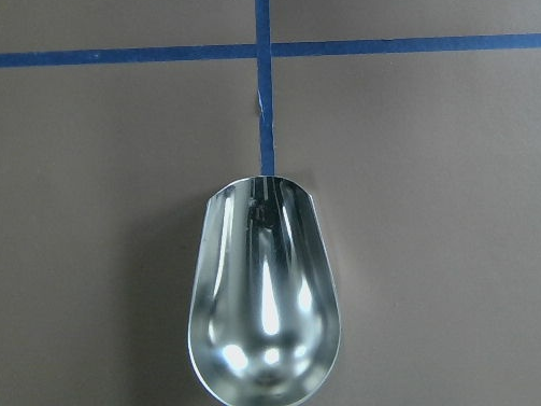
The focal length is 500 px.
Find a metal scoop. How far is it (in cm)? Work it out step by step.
Pixel: (264, 322)
Edges: (194, 291), (335, 291)
Span in pixels = 335 - 194 = 141 px
Real span ≈ 9.3 cm
Distance = focal length · real span / span in pixels = 500 · 9.3 / 141 = 33.0 cm
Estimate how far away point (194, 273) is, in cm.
35.8
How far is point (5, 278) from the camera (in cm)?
35.5
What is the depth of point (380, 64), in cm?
35.6
